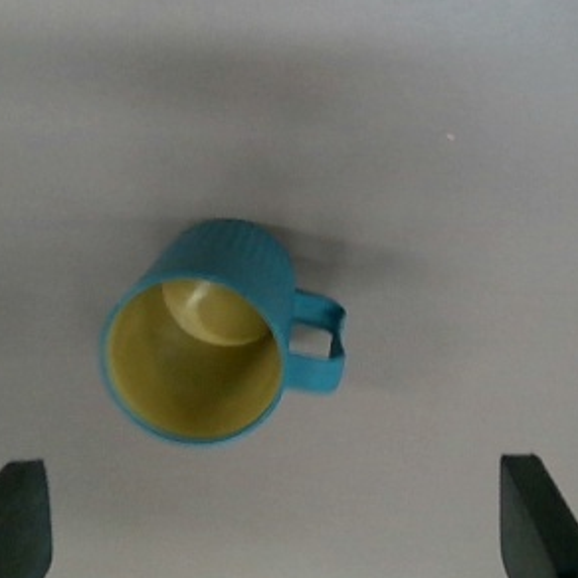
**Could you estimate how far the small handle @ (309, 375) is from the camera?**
approx. 36.3 cm

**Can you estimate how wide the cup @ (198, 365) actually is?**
approx. 10.4 cm

